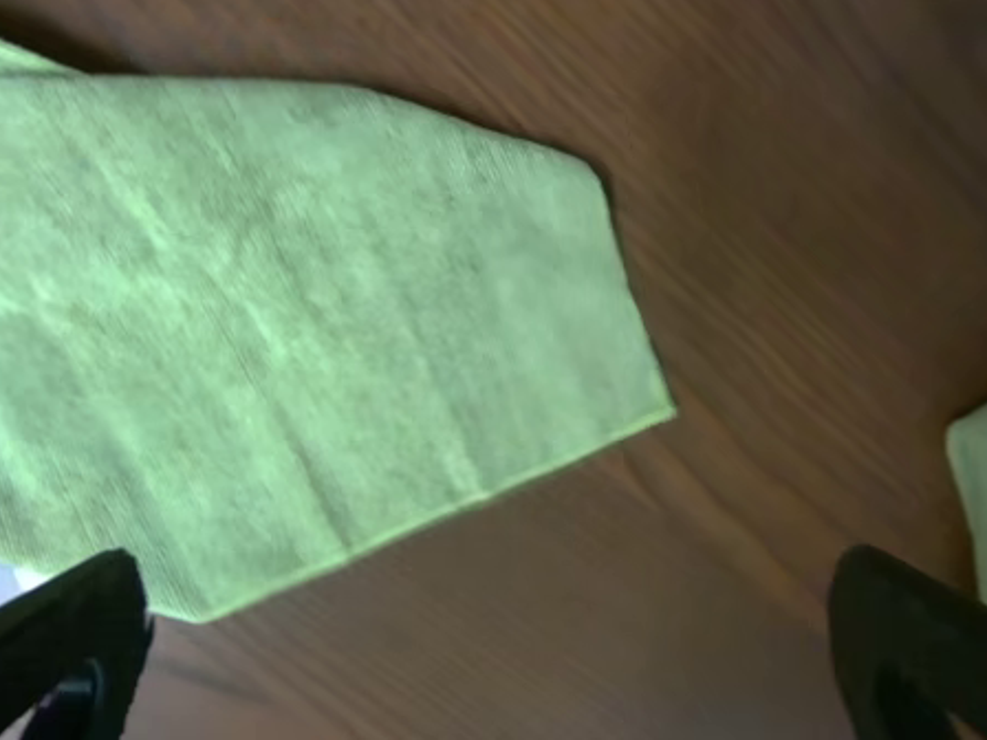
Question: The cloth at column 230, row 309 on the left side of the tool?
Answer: yep

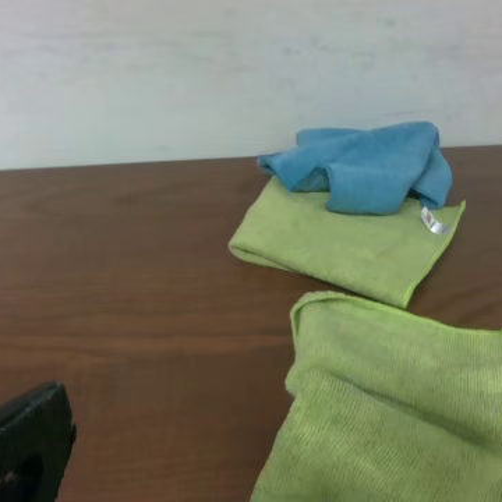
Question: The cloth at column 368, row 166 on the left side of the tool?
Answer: nope

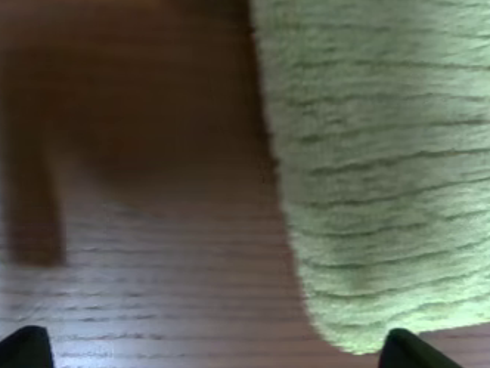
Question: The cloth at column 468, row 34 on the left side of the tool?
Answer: nope

